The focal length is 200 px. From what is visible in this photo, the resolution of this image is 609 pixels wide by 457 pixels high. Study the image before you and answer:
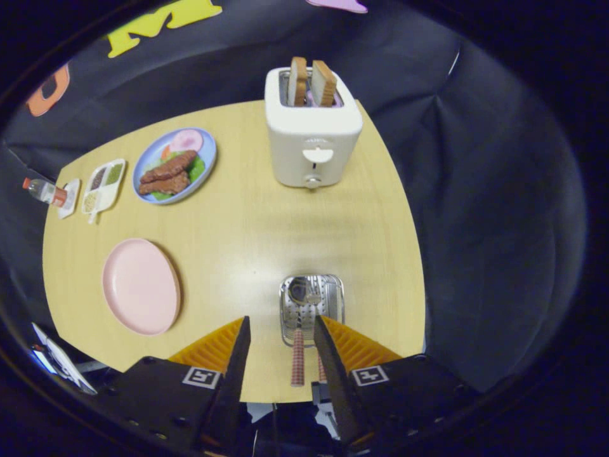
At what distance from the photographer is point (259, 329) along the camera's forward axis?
29.8 cm

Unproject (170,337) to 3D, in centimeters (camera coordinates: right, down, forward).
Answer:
(-25.0, 24.0, 27.0)

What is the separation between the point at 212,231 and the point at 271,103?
0.27 metres

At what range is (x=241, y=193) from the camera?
0.37 meters

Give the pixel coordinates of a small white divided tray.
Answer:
[104, 184]

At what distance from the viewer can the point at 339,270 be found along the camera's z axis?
0.34 metres

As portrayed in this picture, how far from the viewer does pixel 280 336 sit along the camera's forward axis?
0.972 ft

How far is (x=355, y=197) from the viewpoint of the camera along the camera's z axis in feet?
1.27

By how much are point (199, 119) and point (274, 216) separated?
1.275 feet

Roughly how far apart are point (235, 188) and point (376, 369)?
0.39 meters

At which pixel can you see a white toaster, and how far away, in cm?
[313,143], 24.1 cm

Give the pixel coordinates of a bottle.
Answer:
(45, 191)

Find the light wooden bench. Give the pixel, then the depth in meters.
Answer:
[255,241], 0.347 meters

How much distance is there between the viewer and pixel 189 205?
357 mm

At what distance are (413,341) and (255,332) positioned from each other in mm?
308

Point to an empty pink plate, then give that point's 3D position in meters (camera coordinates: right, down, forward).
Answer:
(141, 285), at (-0.320, 0.130, 0.292)

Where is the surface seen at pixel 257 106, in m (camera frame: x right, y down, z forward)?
(-0.116, -0.374, 0.442)

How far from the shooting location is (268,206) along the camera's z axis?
1.208ft

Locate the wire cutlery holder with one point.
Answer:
(312,309)

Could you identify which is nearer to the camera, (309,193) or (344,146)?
(344,146)

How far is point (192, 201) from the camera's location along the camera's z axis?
1.182 ft

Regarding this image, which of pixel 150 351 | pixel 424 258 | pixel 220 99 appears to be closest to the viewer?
pixel 150 351

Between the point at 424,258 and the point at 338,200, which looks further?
the point at 424,258
